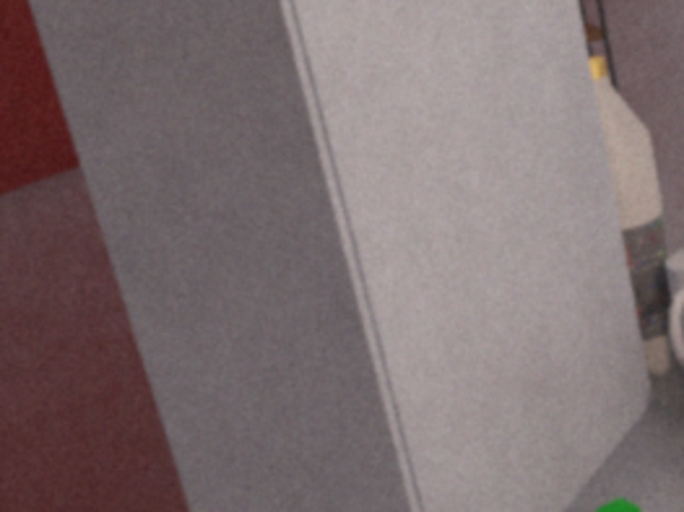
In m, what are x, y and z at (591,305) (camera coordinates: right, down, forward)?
(0.214, 0.042, 1.062)

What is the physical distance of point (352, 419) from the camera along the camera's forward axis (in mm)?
839

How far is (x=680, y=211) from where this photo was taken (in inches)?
67.50

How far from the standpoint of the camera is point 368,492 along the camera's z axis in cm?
85.5

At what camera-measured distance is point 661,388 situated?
46.48 inches

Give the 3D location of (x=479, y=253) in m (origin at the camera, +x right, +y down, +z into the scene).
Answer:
(0.101, -0.002, 0.916)

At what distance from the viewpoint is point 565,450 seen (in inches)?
39.90

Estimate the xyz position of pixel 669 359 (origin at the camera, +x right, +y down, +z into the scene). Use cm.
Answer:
(32.1, 10.2, 120.8)

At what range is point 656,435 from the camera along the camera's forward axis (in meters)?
1.09

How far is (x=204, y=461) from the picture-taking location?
938mm

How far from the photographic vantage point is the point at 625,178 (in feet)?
3.79

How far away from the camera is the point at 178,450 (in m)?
0.95
